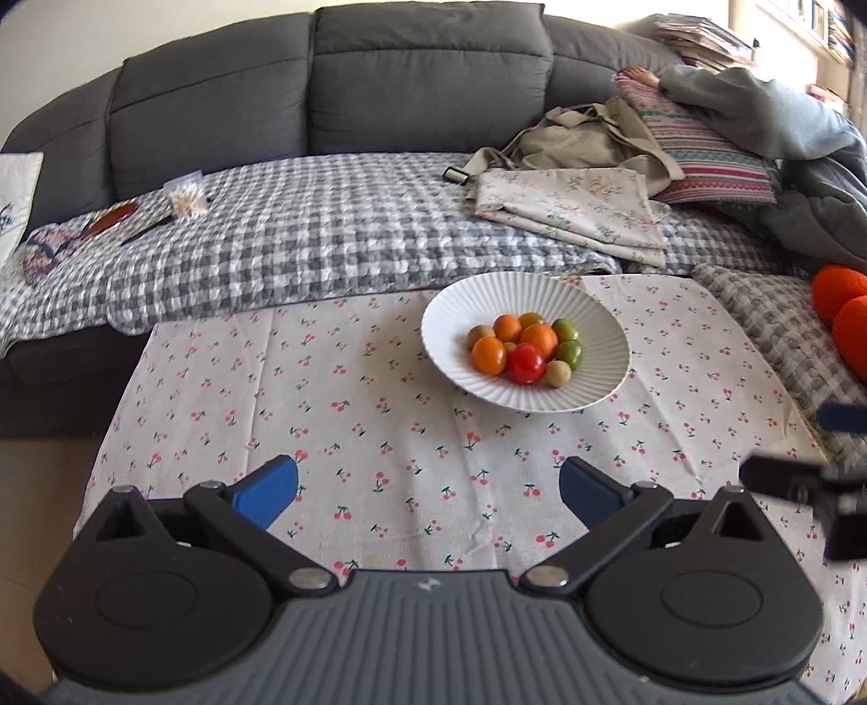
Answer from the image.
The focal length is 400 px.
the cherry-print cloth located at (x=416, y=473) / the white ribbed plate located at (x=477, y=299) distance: 9 inches.
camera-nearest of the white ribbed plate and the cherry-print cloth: The cherry-print cloth.
